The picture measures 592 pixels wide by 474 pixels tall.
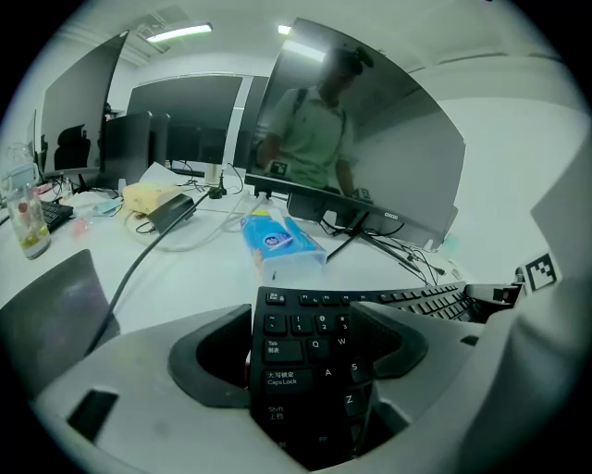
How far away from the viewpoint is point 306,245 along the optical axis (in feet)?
0.61

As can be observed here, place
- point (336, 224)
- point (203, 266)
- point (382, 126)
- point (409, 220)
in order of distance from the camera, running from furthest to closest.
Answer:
point (336, 224), point (409, 220), point (382, 126), point (203, 266)

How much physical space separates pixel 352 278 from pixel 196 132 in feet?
2.22

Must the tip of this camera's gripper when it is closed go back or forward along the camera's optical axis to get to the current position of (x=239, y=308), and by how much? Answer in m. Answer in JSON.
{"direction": "back", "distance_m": 0.028}

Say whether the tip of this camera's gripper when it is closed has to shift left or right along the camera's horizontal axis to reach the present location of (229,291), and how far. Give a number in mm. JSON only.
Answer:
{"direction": "left", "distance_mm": 92}

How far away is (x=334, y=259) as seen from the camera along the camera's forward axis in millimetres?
268

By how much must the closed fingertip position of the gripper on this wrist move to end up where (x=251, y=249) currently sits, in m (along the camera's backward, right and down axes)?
(-0.075, -0.074, -0.035)

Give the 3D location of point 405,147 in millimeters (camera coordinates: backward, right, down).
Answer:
(-219, 219, -183)

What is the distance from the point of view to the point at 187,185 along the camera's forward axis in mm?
438

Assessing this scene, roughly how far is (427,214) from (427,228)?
4.9 centimetres

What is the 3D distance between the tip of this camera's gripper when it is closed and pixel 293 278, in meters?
0.08

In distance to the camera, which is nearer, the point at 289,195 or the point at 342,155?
the point at 342,155

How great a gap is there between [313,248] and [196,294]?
15.5cm

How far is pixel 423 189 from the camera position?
267 millimetres

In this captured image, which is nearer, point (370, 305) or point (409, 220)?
point (370, 305)

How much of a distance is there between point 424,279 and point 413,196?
0.22m

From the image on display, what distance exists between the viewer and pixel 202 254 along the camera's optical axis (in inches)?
7.38

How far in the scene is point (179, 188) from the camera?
263 millimetres

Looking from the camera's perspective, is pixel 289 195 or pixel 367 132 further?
pixel 289 195

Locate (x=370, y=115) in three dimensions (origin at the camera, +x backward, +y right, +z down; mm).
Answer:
(-184, 125, -213)

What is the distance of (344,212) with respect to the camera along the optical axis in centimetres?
38.3

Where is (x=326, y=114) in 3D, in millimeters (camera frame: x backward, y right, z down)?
(-176, 43, -191)

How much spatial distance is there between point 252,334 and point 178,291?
0.12 meters

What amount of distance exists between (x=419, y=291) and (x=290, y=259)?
6.39 inches

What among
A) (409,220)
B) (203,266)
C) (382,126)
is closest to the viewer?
(203,266)

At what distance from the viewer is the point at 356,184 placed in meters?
0.23

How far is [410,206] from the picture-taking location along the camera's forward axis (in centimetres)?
27.8
